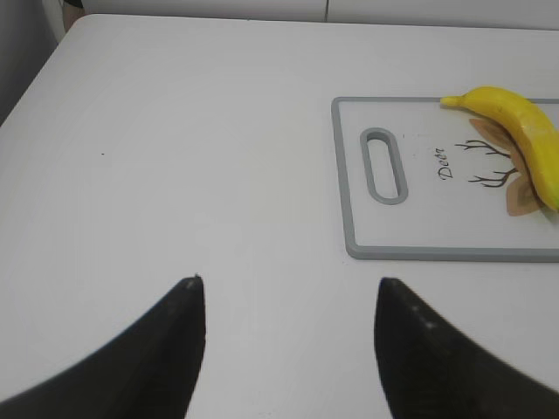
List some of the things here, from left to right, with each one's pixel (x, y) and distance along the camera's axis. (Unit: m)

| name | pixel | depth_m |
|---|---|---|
| white cutting board | [466, 200] | 0.432 |
| yellow banana | [534, 135] | 0.452 |

